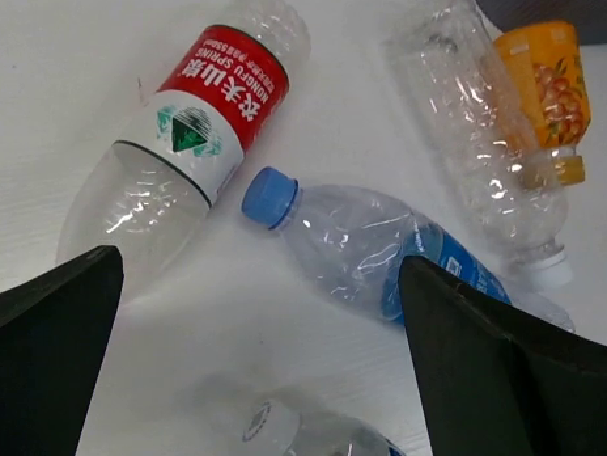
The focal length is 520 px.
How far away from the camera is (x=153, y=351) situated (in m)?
0.293

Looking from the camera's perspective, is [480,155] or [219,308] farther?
[480,155]

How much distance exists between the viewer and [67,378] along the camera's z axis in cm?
11.4

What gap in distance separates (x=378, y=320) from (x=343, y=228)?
78 mm

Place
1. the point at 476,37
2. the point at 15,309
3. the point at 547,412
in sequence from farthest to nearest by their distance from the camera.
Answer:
the point at 476,37 → the point at 15,309 → the point at 547,412

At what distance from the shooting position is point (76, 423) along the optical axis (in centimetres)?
12.0

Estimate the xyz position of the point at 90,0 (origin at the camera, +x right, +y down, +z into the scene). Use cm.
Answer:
(-13.7, -14.6, 31.6)

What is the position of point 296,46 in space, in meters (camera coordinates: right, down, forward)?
(-0.004, -0.109, 0.304)

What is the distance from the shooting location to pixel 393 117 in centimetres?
37.7

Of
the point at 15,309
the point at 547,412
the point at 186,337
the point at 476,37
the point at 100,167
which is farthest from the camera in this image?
the point at 476,37

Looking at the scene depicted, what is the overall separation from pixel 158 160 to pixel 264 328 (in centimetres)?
12.4

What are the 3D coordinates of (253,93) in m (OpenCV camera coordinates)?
(-0.028, -0.075, 0.281)

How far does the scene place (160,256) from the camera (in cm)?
28.9

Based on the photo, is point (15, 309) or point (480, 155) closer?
point (15, 309)

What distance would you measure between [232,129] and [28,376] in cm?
19.7

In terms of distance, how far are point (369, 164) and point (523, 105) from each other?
0.395 feet

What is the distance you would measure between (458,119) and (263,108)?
16.4 cm

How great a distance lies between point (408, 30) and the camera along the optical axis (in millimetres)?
383

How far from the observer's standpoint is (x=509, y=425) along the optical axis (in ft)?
0.267

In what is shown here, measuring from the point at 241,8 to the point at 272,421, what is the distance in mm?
232

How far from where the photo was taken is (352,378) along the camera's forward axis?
0.330m

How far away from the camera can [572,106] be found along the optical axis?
14.18 inches

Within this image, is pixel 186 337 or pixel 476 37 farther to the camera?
pixel 476 37
